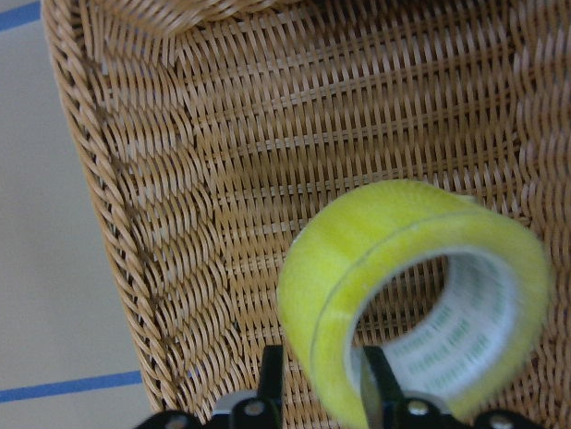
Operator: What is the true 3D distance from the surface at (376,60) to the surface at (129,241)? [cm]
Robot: Around 15.5cm.
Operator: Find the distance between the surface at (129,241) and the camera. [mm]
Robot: Around 198mm.
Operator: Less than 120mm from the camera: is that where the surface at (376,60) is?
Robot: No.
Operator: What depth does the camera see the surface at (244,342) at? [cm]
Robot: Around 26.7cm.
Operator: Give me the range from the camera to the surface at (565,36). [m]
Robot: Around 0.182m.
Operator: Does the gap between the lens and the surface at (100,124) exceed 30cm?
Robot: No.
